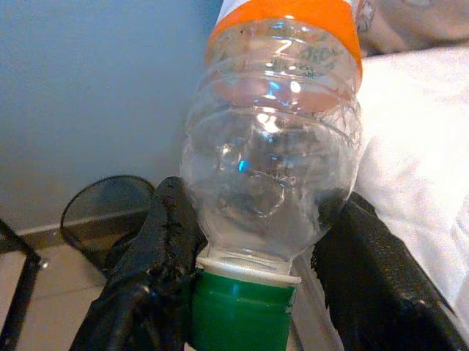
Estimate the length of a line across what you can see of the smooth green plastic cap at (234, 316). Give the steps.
Real size ~ 2.4 cm
Edge pixels: (191, 309), (289, 325)
Size in pixels = sqrt((289 - 191)**2 + (325 - 309)**2) = 99 px
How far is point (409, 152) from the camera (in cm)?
32.4
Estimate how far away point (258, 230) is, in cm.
7.1
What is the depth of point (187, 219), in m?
0.07
